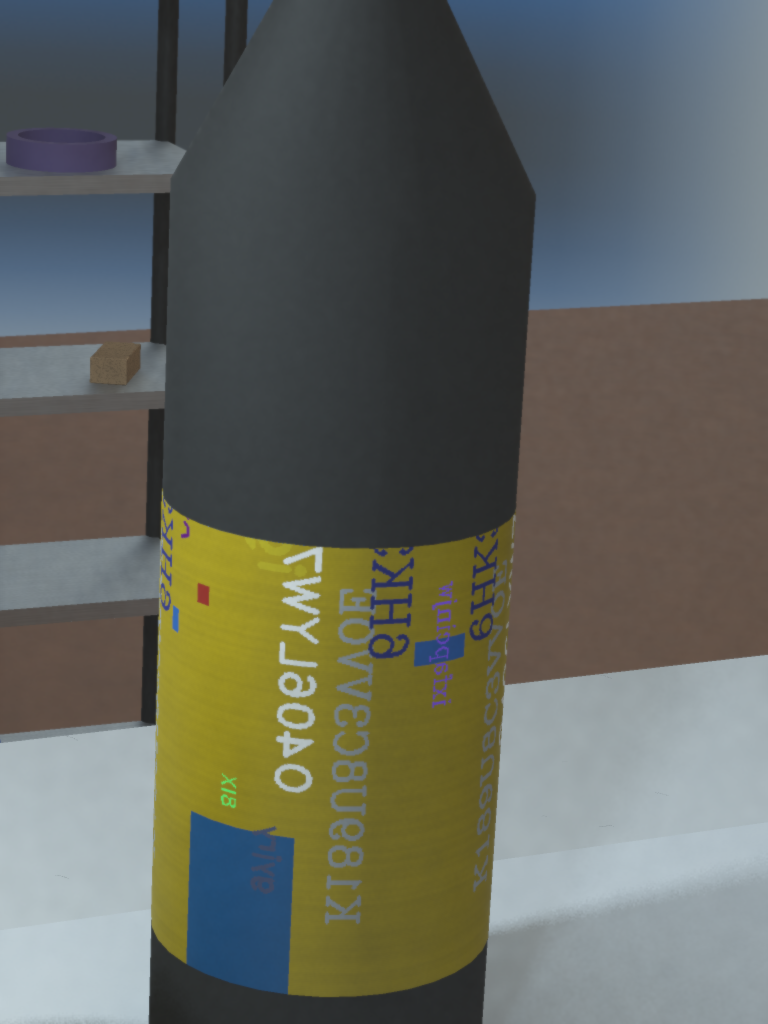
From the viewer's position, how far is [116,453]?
4.38 meters

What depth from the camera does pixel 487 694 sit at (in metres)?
0.65

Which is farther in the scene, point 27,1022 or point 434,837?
point 27,1022

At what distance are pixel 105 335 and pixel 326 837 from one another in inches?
182.08

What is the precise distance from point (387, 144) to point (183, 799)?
17.1 centimetres

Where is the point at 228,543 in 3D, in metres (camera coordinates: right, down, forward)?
(-0.037, 0.007, 0.628)

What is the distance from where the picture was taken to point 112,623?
11.666ft

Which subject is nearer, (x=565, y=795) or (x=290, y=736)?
(x=290, y=736)

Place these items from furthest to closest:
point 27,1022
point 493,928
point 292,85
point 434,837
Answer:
point 493,928 > point 27,1022 > point 434,837 > point 292,85

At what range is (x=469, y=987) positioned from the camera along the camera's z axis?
677mm

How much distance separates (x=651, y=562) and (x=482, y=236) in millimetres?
3353

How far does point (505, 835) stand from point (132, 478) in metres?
3.42

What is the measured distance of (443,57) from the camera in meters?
0.61

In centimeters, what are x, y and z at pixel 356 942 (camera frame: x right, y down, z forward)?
(-0.7, 10.5, 64.9)

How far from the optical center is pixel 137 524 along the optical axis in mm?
3999

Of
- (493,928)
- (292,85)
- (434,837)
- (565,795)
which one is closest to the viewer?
(292,85)

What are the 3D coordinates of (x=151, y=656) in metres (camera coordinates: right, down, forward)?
(-0.228, 0.142, 2.612)

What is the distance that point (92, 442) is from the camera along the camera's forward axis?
4439 mm

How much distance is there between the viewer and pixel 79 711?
3.23 m

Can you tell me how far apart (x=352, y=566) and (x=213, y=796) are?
0.07 meters

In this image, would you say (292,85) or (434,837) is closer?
(292,85)

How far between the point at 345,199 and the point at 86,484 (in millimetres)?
3625

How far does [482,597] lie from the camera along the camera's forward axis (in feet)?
2.11
